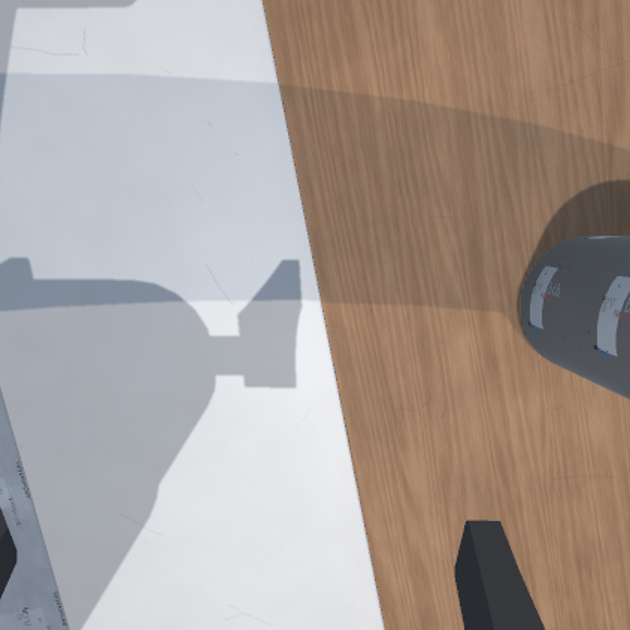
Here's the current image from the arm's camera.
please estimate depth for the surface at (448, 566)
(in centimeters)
33.8 cm
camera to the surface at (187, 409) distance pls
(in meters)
0.319 m
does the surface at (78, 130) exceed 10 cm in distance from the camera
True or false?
True
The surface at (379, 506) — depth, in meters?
0.330 m
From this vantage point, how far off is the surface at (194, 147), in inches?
11.9 in
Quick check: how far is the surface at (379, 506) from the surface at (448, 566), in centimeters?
5.1 cm
